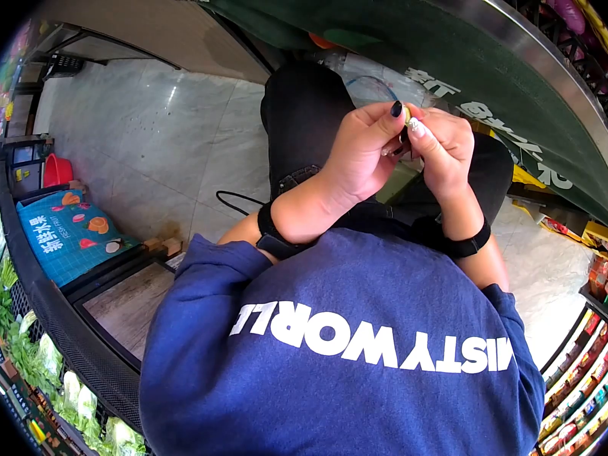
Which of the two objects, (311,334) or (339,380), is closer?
(339,380)

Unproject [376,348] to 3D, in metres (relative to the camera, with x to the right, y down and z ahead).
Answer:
(0.053, 0.089, 0.150)

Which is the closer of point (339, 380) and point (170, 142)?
point (339, 380)

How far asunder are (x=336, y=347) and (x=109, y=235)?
1499mm

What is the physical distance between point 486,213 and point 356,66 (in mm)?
531

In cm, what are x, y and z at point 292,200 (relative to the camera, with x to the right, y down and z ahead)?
(-1.2, -2.8, 23.7)

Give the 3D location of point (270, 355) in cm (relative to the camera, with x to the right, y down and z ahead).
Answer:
(-2.4, 8.6, 14.1)

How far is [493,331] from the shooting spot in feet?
0.470

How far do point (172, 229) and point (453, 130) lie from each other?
54.88 inches

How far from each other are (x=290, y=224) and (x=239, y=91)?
3.262 ft

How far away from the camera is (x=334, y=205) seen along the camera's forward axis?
0.755 ft

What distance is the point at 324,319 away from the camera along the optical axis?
16.2 centimetres

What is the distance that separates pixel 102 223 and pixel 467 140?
1.554m

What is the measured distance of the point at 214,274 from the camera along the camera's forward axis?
20.8 centimetres

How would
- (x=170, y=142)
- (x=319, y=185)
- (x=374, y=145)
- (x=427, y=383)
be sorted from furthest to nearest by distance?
(x=170, y=142), (x=319, y=185), (x=374, y=145), (x=427, y=383)

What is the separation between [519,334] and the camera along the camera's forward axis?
157 millimetres

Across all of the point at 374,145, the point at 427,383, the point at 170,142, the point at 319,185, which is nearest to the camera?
the point at 427,383

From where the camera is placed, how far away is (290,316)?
0.159 meters

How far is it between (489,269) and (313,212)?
22.9 centimetres

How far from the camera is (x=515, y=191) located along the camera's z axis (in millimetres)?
791

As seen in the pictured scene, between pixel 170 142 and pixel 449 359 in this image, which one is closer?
pixel 449 359

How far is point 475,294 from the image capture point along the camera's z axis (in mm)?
173

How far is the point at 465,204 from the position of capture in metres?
0.196
